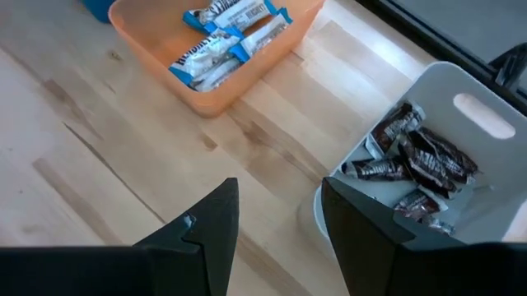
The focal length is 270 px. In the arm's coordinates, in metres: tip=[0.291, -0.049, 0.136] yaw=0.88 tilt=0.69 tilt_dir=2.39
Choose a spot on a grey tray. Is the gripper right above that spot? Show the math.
Grey tray: pixel (494, 205)
Spot straight below the gripper: (265, 218)
Offset right in the image ~ 0.209 m
Offset up in the image ~ 0.009 m
Image right, in the arm's axes = (cos(yaw), sin(yaw)) = (cos(0.88), sin(0.88)) = (0.637, 0.771)
Image up, in the arm's axes = (-sin(yaw), cos(yaw)) = (-0.771, 0.637)
Move = offset right * image right + offset up * image up = 0.209 * (0.637, 0.771) + 0.009 * (-0.771, 0.637) = (0.126, 0.167) m
Goal = tip + move = (0.291, -0.049) + (0.126, 0.167) = (0.417, 0.118) m
Distance to move = sqrt(0.126**2 + 0.167**2) = 0.209 m
Lined up (within 0.02 m)? 0.209 >= 0.02, so no
